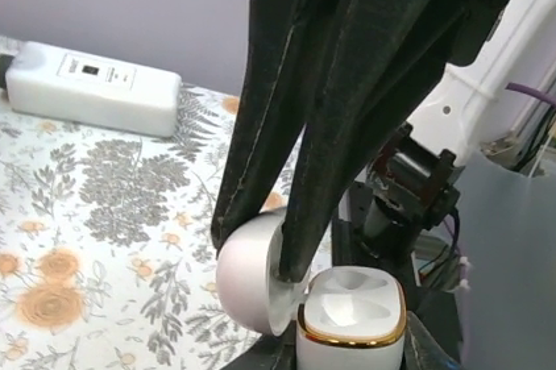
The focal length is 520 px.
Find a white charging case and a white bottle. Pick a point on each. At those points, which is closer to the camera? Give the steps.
White charging case: pixel (352, 314), depth ≈ 11.2 cm
White bottle: pixel (50, 80), depth ≈ 52.2 cm
Depths: 11.2 < 52.2
Answer: white charging case
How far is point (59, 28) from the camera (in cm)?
64.9
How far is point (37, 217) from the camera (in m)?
0.457
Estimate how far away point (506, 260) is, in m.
0.645
